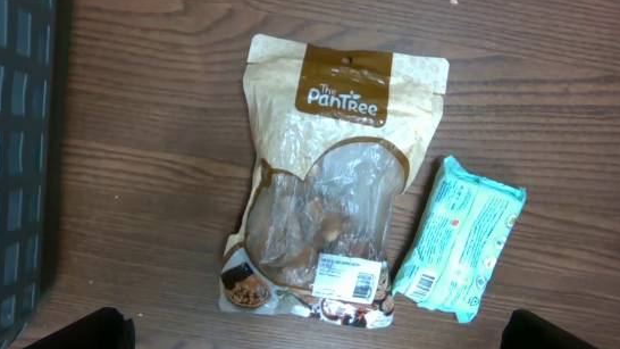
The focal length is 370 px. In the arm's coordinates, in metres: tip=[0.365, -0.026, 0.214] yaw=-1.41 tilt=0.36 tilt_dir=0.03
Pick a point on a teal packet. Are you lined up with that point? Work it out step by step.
Teal packet: pixel (475, 206)
Going straight down, the gripper lands at: (292, 217)
Offset right in the picture ~ 0.144 m
Offset up in the picture ~ 0.010 m
Picture right, in the arm's axes = (cos(yaw), sin(yaw)) = (cos(-1.41), sin(-1.41)) = (0.160, -0.987)
Picture up, in the arm's axes = (-sin(yaw), cos(yaw)) = (0.987, 0.160)
Move = offset right * picture right + offset up * picture up = 0.144 * (0.160, -0.987) + 0.010 * (0.987, 0.160) = (0.033, -0.141) m
Goal = tip + move = (0.365, -0.026) + (0.033, -0.141) = (0.398, -0.167) m
Length of the move = sqrt(0.033**2 + (-0.141)**2) = 0.145 m
Lined up (within 0.02 m)? 0.145 >= 0.02, so no
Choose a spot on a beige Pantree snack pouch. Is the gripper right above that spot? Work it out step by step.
Beige Pantree snack pouch: pixel (345, 106)
Going straight down, the gripper lands at: (292, 217)
Offset right in the picture ~ 0.039 m
Offset up in the picture ~ 0.086 m
Picture right, in the arm's axes = (cos(yaw), sin(yaw)) = (cos(-1.41), sin(-1.41)) = (0.160, -0.987)
Picture up, in the arm's axes = (-sin(yaw), cos(yaw)) = (0.987, 0.160)
Move = offset right * picture right + offset up * picture up = 0.039 * (0.160, -0.987) + 0.086 * (0.987, 0.160) = (0.091, -0.025) m
Goal = tip + move = (0.365, -0.026) + (0.091, -0.025) = (0.456, -0.051) m
Length of the move = sqrt(0.091**2 + (-0.025)**2) = 0.094 m
Lined up (within 0.02 m)? 0.094 >= 0.02, so no
